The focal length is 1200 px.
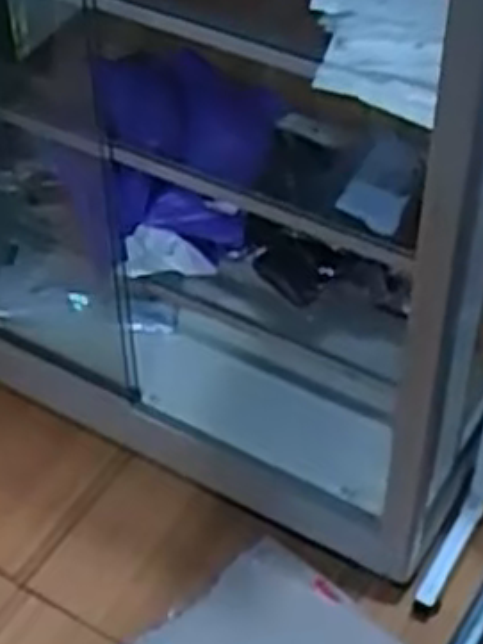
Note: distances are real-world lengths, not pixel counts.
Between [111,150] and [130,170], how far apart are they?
0.033m

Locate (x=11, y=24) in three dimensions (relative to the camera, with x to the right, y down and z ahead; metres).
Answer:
(-0.388, -0.502, 1.985)

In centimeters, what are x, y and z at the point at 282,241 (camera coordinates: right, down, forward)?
(4.9, -9.7, 144.3)

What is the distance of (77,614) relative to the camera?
5.357 ft

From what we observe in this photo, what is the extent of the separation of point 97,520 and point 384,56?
866mm

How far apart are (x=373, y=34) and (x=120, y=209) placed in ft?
1.689

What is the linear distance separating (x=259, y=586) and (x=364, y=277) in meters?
0.462

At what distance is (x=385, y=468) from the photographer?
156.7cm

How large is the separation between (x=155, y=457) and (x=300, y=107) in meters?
0.532

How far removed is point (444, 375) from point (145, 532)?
0.484 metres

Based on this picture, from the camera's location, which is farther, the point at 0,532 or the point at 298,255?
the point at 0,532

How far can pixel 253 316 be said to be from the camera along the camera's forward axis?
1.595 meters

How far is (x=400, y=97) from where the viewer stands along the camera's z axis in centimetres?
109.5

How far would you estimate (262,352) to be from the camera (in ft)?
5.392

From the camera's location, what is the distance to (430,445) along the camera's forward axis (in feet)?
5.114

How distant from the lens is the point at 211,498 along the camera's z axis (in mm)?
1683

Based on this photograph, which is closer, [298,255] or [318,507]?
[298,255]

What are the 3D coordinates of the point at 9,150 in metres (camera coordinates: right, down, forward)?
(-0.303, -0.223, 1.542)

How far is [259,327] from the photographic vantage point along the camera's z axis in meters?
1.604

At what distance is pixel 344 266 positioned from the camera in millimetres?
1433
